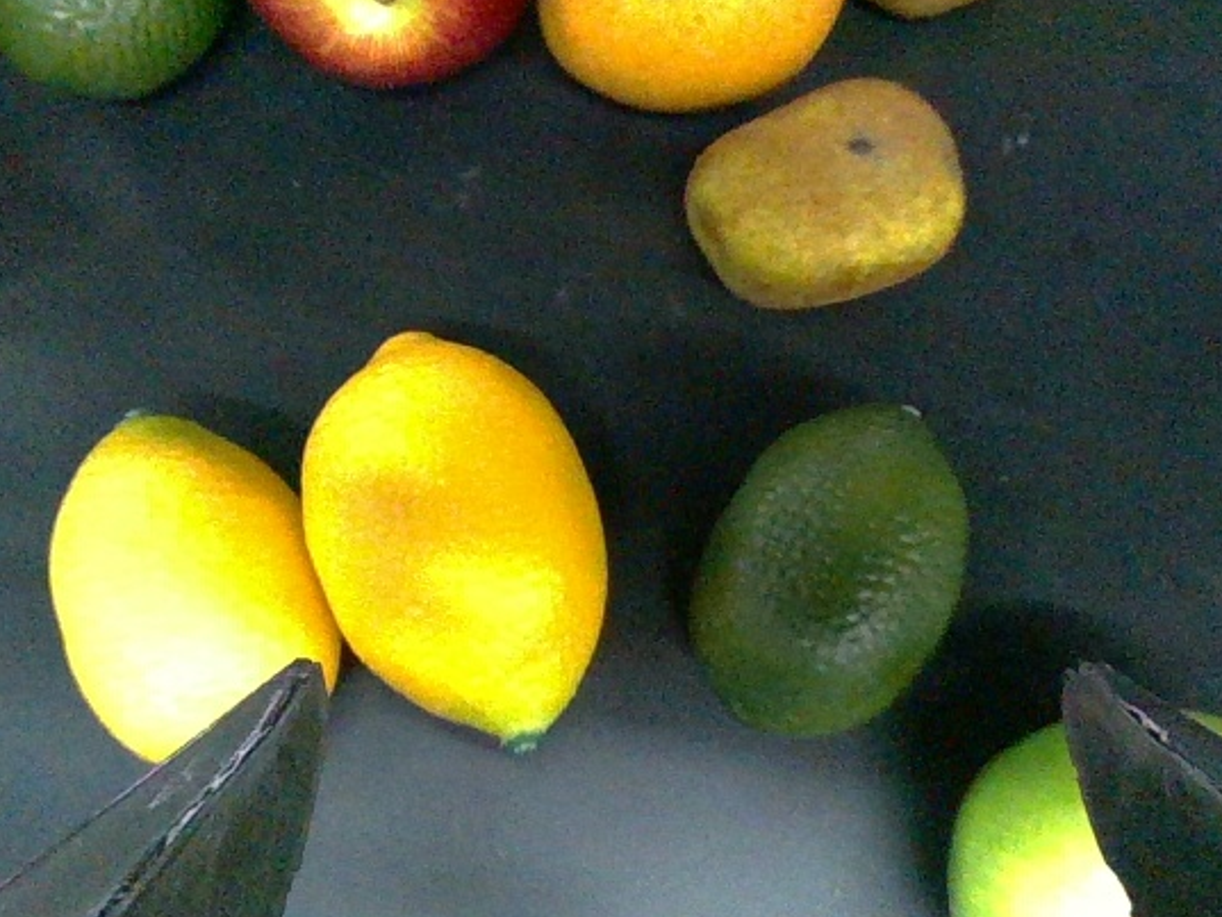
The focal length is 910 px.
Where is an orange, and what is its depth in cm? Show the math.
Location: (695, 5)
Endpoints: (540, 25), (834, 25)
Span in pixels = 834 - 540 = 294 px
Physical span ≈ 7.9 cm
Depth = focal length * physical span / span in pixels = 910 * 7.9 / 294 = 24.5 cm
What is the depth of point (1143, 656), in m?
0.242
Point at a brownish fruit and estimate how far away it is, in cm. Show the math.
Location: (824, 192)
Endpoints: (709, 260), (951, 139)
Span in pixels = sqrt((951 - 709)^2 + (260 - 139)^2) = 271 px
Physical span ≈ 6.8 cm
Depth = focal length * physical span / span in pixels = 910 * 6.8 / 271 = 22.8 cm
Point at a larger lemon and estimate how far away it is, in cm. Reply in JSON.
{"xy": [451, 533], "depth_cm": 18.9}
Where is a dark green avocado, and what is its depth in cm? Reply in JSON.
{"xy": [831, 567], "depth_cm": 19.1}
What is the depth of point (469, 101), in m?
0.273
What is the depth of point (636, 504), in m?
0.248
